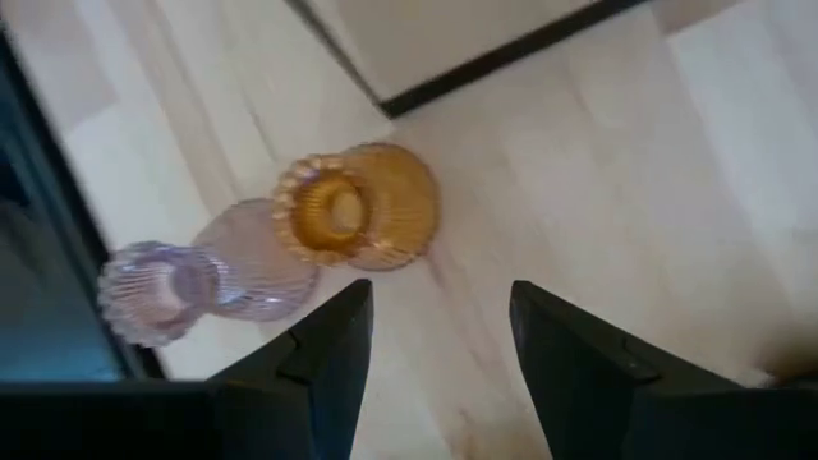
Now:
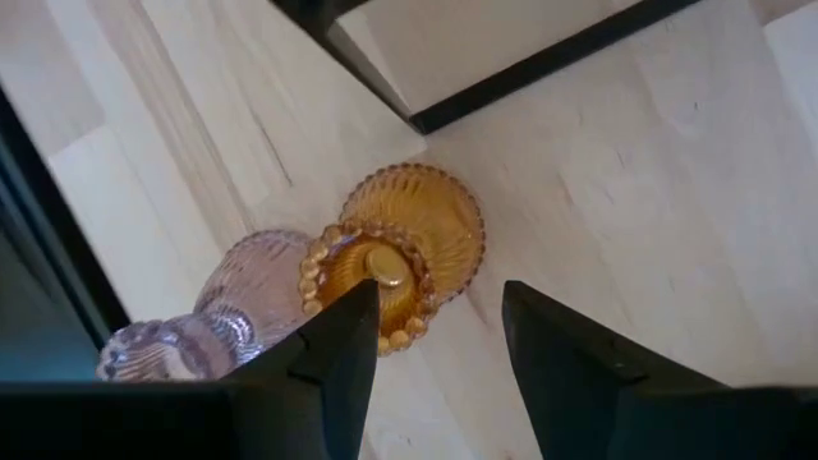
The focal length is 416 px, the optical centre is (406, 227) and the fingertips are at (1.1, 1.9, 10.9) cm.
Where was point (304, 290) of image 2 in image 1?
[273, 212]
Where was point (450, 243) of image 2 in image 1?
[409, 207]
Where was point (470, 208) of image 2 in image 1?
[428, 182]
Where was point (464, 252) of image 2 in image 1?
[421, 217]
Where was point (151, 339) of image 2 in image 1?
[151, 258]
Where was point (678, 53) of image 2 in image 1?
[601, 57]
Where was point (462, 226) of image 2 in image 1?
[420, 195]
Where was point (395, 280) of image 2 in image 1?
[354, 223]
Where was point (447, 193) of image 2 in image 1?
[408, 165]
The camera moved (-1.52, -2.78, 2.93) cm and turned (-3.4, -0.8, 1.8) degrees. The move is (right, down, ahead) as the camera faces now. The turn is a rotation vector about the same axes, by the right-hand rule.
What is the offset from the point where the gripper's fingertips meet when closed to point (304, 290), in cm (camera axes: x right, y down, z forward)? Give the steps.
Match in image 1: (273, 212)
Lens distortion: small
Without the rotation = (273, 212) rotated by (3.4, 0.8, -1.8) degrees = (278, 191)
Disparity in y = 191 - 290 = -99 px
Pixels from centre = 191 - 227 = -36 px
Depth = (focal length * move down - pixels from centre * move ahead) / disparity = (416 * (-2.78) - (-36) * 2.93) / (-99) = (-1156.48 - (-105.48)) / (-99) = -1051 / (-99) = 10.6 cm
Right of the camera = (x - centre x) * depth / focal length = (304 - 406) * 10.6 / 416 = -2.6 cm
Down from the camera = (y - centre y) * depth / focal length = (290 - 227) * 10.6 / 416 = 1.6 cm
From the fingertips = (right, down, depth) - fingertips = (-2.6, 1.6, 10.6) - (1.1, 1.9, 10.9) = (-3.7, -0.3, -0.3) cm
Between the fingers? maybe
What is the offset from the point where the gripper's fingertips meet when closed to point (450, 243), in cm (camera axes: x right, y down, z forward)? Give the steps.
Match in image 1: (409, 207)
Lens distortion: small
Without the rotation = (409, 207) rotated by (3.4, 0.8, -1.8) degrees = (414, 182)
Disparity in y = 182 - 243 = -61 px
Pixels from centre = 182 - 227 = -45 px
Depth = (focal length * move down - pixels from centre * move ahead) / disparity = (416 * (-2.78) - (-45) * 2.93) / (-61) = (-1156.48 - (-131.85)) / (-61) = -1024.63 / (-61) = 16.8 cm
Right of the camera = (x - centre x) * depth / focal length = (450 - 406) * 16.8 / 416 = 1.8 cm
Down from the camera = (y - centre y) * depth / focal length = (243 - 227) * 16.8 / 416 = 0.6 cm
From the fingertips = (right, down, depth) - fingertips = (1.8, 0.6, 16.8) - (1.1, 1.9, 10.9) = (0.7, -1.3, 5.9) cm
Between the fingers? no
